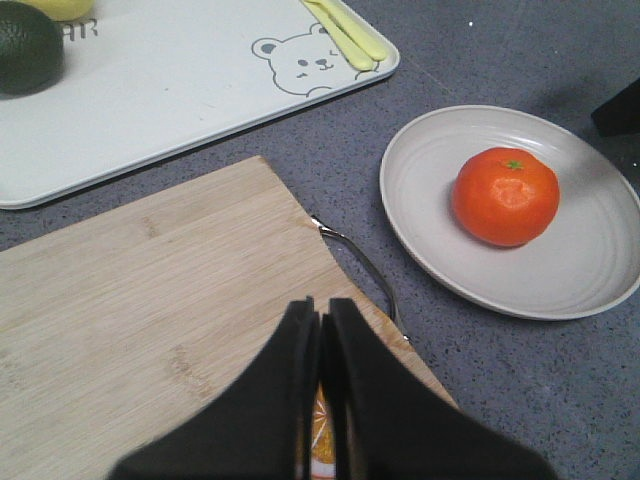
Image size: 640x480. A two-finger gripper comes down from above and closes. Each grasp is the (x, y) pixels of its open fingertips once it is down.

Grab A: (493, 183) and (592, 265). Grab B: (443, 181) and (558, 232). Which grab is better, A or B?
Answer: B

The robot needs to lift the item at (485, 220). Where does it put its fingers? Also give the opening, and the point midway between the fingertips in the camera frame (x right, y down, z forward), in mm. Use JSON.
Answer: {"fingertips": [[445, 170], [560, 232]], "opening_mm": 90, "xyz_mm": [130, -13, 357]}

